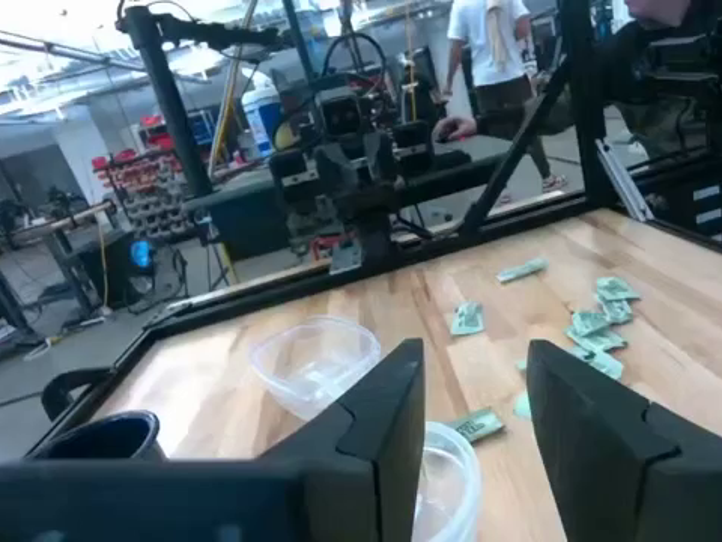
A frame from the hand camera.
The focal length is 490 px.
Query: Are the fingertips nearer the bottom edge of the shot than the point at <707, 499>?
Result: No.
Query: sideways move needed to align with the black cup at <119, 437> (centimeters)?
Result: For the black cup at <119, 437>: 20.6 cm left.
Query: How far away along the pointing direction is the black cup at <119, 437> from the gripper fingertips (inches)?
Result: Around 5.9 in to go.
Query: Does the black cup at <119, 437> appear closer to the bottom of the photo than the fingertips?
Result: Yes.
